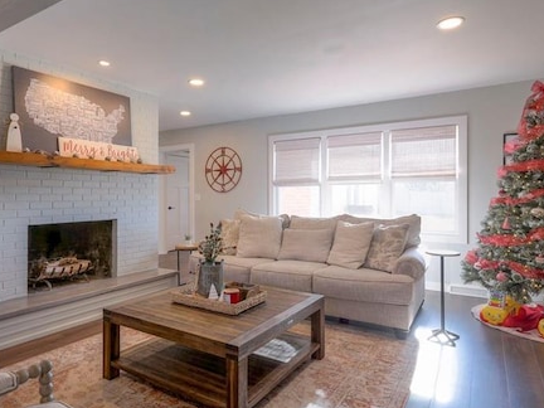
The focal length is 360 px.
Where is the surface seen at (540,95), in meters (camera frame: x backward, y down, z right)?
(-3.21, -0.96, 2.36)

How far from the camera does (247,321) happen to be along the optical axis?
210 cm

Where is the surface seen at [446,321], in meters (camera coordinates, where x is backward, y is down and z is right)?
(-3.37, 1.08, 1.60)

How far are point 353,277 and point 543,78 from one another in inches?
117

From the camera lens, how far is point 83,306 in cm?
324

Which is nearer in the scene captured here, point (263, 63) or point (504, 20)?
point (504, 20)

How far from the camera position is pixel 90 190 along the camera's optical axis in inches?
143

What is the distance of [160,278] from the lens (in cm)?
403

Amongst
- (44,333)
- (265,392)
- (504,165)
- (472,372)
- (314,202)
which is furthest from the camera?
(314,202)

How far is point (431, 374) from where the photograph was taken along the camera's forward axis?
7.87ft

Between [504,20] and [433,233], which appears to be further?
[433,233]

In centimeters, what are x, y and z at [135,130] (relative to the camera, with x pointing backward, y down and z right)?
(-408, -87, -161)

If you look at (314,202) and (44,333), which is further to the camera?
(314,202)

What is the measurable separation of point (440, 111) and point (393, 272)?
232cm

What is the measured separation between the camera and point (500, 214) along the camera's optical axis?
3389 millimetres

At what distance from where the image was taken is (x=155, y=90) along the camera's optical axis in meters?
4.08

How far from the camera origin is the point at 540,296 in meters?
3.83

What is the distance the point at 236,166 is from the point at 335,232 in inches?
101

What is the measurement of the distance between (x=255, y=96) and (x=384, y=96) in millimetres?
1617

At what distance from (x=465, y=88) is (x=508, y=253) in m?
2.00

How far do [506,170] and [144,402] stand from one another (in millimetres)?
3483

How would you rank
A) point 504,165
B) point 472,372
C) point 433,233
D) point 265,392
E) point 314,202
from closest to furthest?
point 265,392 → point 472,372 → point 504,165 → point 433,233 → point 314,202

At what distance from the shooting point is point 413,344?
9.38ft
